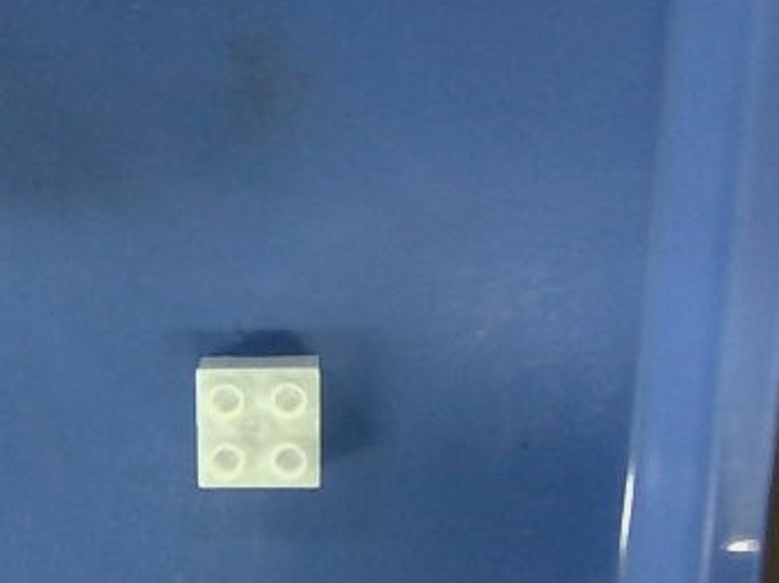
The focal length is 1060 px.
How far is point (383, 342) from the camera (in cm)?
28.3
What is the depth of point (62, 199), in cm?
28.3
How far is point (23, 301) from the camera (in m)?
0.287
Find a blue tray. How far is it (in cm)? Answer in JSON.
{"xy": [124, 64], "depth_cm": 27.7}
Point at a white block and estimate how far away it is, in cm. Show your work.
Pixel: (256, 401)
Endpoints: (258, 358), (258, 488)
Apparent size = 488 - 358 = 130 px
Real size ≈ 3.3 cm
Depth = focal length × real size / apparent size = 1060 × 3.3 / 130 = 26.9 cm
